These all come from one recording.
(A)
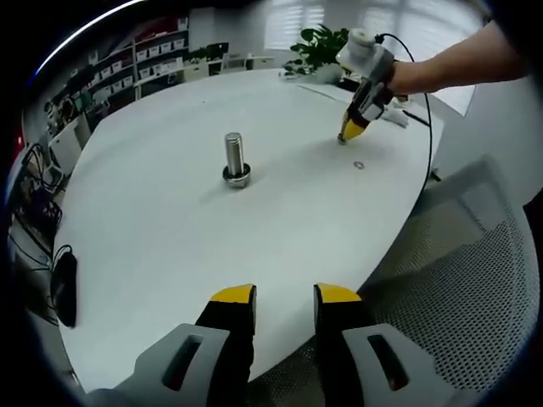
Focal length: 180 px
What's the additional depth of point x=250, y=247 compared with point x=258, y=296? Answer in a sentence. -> Taking point x=258, y=296 as the reference, point x=250, y=247 is farther away by 1.2 inches.
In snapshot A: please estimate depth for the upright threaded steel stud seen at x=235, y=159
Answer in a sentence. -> The photo places the upright threaded steel stud seen at x=235, y=159 at a depth of 7.8 inches.
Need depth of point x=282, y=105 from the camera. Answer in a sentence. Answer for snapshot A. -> Looking through the camera, point x=282, y=105 is about 17.5 inches away.
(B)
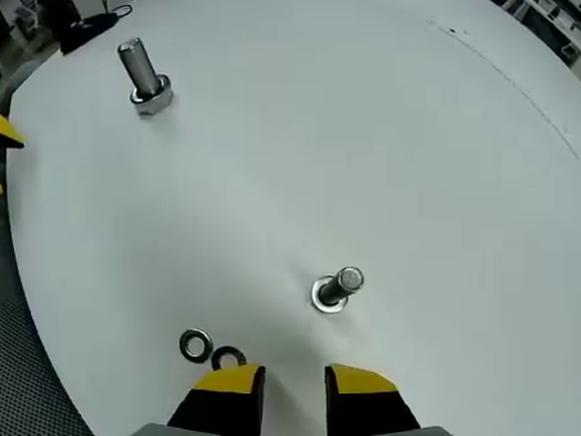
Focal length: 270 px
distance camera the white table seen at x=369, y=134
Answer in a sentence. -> The white table seen at x=369, y=134 lies at roughly 7.4 inches from the camera.
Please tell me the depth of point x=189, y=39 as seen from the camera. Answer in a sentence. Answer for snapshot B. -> Judging by eye, point x=189, y=39 is 9.6 inches from the camera.
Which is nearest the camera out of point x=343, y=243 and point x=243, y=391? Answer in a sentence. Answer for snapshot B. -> For point x=343, y=243 versus point x=243, y=391, closer to the camera is point x=243, y=391.
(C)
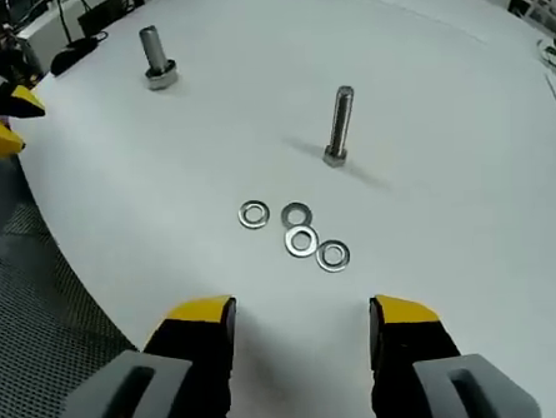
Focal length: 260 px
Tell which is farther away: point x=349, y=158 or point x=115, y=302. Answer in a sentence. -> Between point x=115, y=302 and point x=349, y=158, the one that lies farther from the camera is point x=349, y=158.
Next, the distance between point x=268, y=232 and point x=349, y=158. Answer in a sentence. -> The straight-line distance between point x=268, y=232 and point x=349, y=158 is 3.2 inches.
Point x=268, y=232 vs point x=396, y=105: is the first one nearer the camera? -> yes
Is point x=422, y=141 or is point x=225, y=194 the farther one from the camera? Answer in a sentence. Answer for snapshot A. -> When point x=422, y=141 and point x=225, y=194 are compared by camera distance, the farther is point x=422, y=141.
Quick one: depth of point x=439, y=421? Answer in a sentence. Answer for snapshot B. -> The photo places point x=439, y=421 at a depth of 4.5 inches.
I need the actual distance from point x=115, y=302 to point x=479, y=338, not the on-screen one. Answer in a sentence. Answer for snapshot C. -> The straight-line distance between point x=115, y=302 and point x=479, y=338 is 9.4 inches.
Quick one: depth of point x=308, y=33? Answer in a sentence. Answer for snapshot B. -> Seen from the camera, point x=308, y=33 lies at a depth of 9.6 inches.
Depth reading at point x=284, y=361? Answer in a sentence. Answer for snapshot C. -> Relative to the camera, point x=284, y=361 sits at a depth of 5.0 inches.
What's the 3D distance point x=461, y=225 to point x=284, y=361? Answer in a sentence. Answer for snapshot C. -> distance from point x=461, y=225 to point x=284, y=361 is roughly 5.8 inches
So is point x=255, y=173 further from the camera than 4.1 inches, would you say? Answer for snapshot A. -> yes
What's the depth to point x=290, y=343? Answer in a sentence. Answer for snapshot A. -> Point x=290, y=343 lies at roughly 4.6 inches from the camera.
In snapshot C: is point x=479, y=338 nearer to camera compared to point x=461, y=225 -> yes
